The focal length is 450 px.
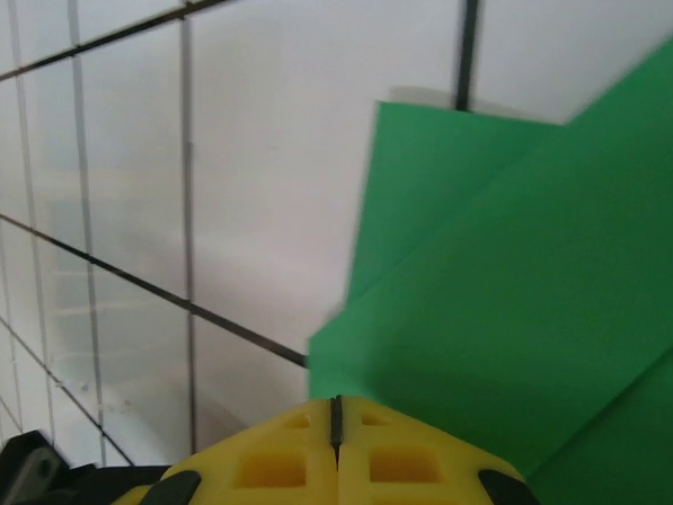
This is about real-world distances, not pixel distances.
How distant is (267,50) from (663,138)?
0.093 meters

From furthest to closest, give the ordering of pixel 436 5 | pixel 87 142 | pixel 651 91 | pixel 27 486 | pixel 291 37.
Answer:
1. pixel 87 142
2. pixel 27 486
3. pixel 291 37
4. pixel 436 5
5. pixel 651 91

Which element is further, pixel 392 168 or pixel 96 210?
pixel 96 210

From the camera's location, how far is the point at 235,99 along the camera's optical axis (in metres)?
0.131

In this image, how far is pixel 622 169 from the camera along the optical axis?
68 mm

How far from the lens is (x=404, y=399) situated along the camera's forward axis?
100mm

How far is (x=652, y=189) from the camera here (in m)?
0.066

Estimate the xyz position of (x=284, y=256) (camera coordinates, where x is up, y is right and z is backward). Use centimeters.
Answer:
(-0.1, -1.4, -12.4)

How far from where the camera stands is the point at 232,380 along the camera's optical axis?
0.150m

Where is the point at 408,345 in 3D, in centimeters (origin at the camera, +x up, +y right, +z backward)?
(-2.0, 1.6, -9.8)

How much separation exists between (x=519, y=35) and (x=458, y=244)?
0.038 m

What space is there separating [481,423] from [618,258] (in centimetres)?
4.0

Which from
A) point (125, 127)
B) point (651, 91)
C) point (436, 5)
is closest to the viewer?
point (651, 91)

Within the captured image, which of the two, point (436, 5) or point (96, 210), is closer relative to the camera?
point (436, 5)

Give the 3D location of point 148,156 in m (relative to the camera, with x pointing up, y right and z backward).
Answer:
(0.037, -0.073, -0.171)

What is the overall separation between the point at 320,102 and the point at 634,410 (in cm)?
8.9

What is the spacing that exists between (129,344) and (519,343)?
183 millimetres

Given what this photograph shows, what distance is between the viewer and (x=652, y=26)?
0.065m

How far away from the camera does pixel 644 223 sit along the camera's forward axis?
0.221 feet

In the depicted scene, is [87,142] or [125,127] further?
[87,142]

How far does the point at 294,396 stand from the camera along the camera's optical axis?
12.8 centimetres

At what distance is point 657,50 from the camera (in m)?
0.064

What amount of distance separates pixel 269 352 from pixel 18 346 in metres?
0.342
